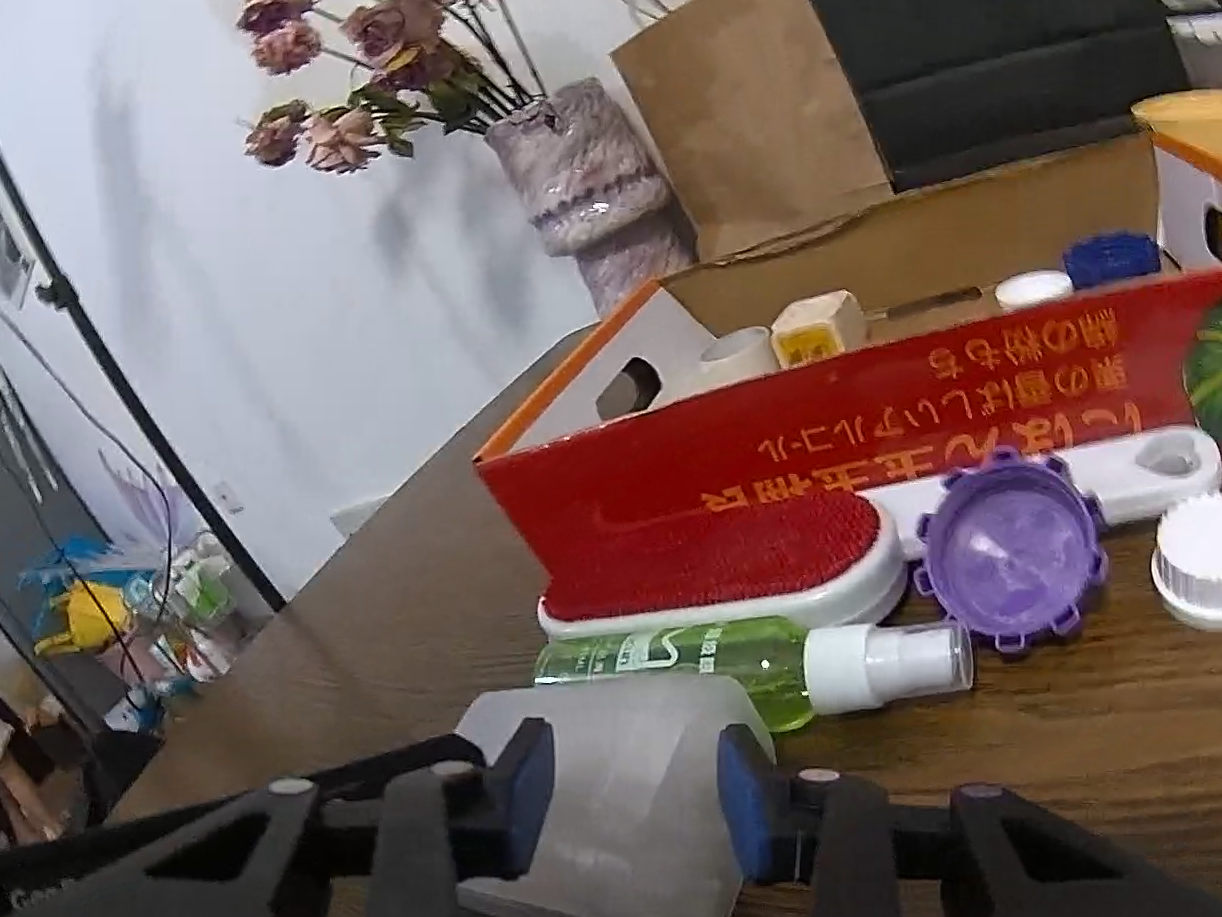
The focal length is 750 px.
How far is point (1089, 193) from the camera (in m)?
0.32
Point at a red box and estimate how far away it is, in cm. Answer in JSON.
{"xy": [1097, 365], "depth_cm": 18.2}
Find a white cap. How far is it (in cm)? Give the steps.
Position in the image: (859, 667)
Endpoints: (885, 628), (892, 700)
Size in pixels = √((892 − 885)² + (700 − 628)²) = 72 px
Actual size ≈ 1.8 cm
Distance = focal length × actual size ÷ size in pixels = 750 × 1.8 ÷ 72 = 18.8 cm
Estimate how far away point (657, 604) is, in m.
0.24
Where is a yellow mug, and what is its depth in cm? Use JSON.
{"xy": [1209, 130], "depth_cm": 26.6}
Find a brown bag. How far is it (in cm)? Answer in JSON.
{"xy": [736, 80], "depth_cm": 53.6}
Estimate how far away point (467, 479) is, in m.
0.55
